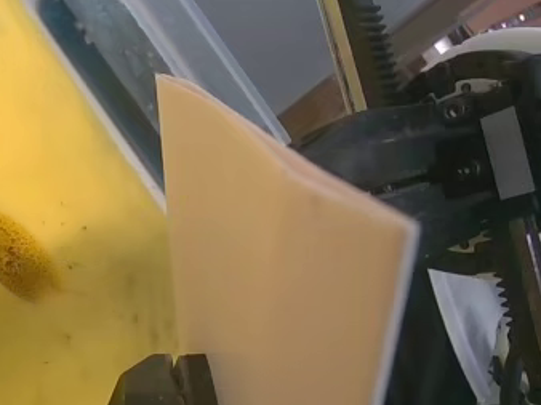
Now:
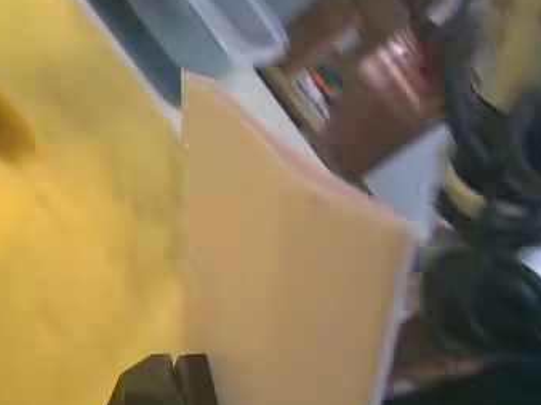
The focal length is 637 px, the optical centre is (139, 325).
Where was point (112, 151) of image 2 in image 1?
[128, 275]
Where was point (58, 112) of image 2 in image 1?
[77, 238]
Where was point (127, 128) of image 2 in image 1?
[141, 248]
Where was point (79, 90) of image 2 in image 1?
[96, 211]
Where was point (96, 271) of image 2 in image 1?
out of view
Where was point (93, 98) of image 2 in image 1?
[110, 219]
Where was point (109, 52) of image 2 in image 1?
[124, 166]
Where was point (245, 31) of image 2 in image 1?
hidden
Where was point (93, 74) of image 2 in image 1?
[110, 192]
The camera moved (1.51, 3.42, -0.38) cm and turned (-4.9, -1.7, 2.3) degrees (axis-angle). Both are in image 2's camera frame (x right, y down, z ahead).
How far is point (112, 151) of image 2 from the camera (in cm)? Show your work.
In image 1: (128, 275)
Lens distortion: small
With the camera's turn undone = (128, 275) rotated by (4.9, 1.7, -2.3) degrees = (144, 220)
Parallax in y = 220 - 151 = 69 px
Pixels from centre = 220 - 325 = -105 px
Depth = (focal length * move down - pixels from centre * move ahead) / parallax = (637 * 3.42 - (-105) * (-0.38)) / 69 = (2178.54 - 39.9) / 69 = 2138.64 / 69 = 31.0 cm
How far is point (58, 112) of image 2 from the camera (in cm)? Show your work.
In image 1: (77, 238)
Lens distortion: small
With the camera's turn undone = (77, 238) rotated by (4.9, 1.7, -2.3) degrees = (91, 184)
Parallax in y = 184 - 112 = 72 px
Pixels from centre = 184 - 325 = -141 px
Depth = (focal length * move down - pixels from centre * move ahead) / parallax = (637 * 3.42 - (-141) * (-0.38)) / 72 = (2178.54 - 53.58) / 72 = 2124.96 / 72 = 29.5 cm
